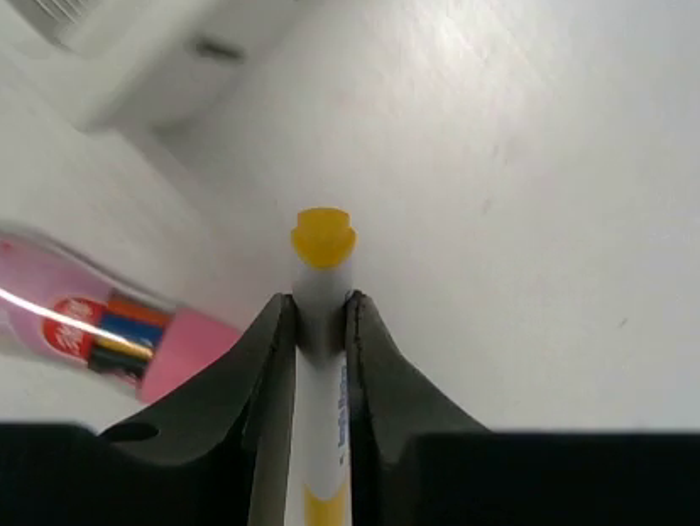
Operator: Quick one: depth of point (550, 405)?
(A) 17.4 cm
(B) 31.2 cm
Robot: (B)
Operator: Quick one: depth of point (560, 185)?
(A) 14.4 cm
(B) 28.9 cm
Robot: (B)
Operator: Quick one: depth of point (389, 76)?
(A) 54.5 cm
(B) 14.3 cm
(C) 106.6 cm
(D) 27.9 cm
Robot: (D)
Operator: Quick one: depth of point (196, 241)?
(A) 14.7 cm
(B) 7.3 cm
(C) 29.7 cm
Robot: (C)
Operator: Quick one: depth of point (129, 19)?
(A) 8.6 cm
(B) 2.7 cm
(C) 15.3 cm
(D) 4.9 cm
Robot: (C)
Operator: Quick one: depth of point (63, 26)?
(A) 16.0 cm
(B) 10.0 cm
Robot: (A)
